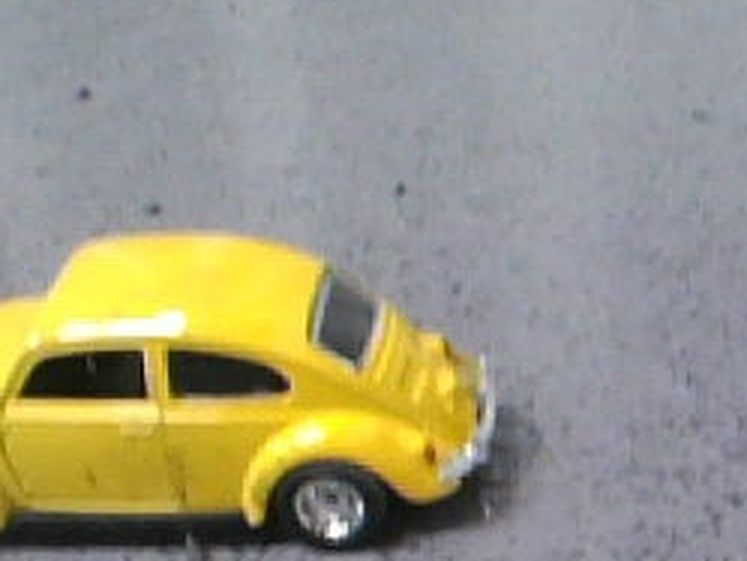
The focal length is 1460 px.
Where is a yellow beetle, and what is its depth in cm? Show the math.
Location: (196, 373)
Edge pixels: (157, 235), (159, 514)
Size in the image = √((159 - 157)² + (514 - 235)²) = 279 px
Actual size ≈ 4.8 cm
Depth = focal length · actual size / size in the image = 1460 · 4.8 / 279 = 25.1 cm
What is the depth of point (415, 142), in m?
0.400
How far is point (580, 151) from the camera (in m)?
0.393
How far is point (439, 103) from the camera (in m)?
0.428
